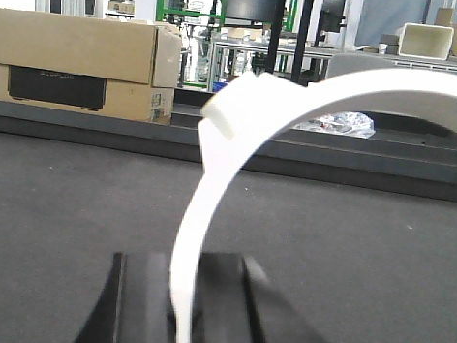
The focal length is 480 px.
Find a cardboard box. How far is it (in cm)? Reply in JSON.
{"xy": [92, 66], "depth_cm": 111.3}
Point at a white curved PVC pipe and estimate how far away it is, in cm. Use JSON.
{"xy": [256, 108], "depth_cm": 11.4}
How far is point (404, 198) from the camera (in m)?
0.988
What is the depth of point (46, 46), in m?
1.123
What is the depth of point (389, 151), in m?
1.210
